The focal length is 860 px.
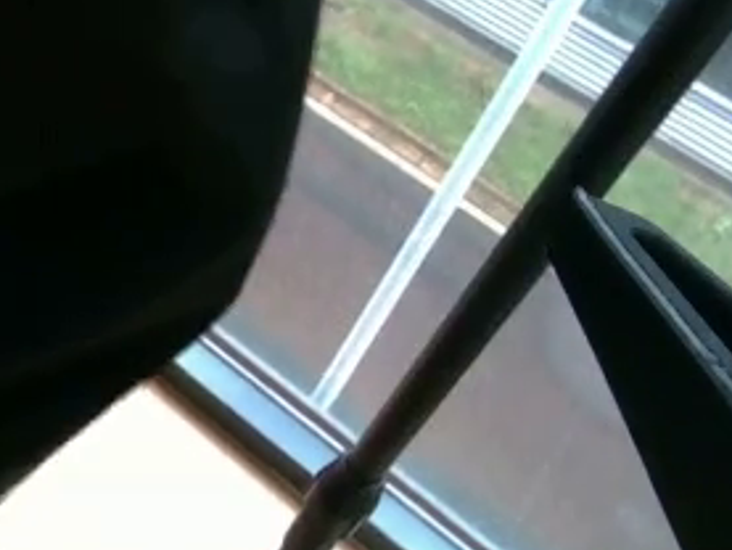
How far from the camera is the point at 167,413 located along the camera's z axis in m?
1.257

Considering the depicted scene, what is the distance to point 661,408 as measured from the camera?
0.132m

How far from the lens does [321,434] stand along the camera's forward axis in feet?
4.340

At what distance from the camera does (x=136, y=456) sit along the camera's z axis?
1.203 meters

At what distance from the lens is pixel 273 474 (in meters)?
1.269

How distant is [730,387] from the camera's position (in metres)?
0.117

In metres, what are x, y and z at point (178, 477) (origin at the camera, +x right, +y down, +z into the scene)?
(-0.267, 0.291, 1.210)

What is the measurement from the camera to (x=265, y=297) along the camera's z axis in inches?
52.57

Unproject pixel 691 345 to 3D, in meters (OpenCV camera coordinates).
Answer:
(0.042, 0.009, 0.125)

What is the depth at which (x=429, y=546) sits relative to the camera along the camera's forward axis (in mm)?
1297

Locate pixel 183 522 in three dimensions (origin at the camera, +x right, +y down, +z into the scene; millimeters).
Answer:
(-252, 345, 1175)

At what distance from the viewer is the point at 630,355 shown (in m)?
0.141
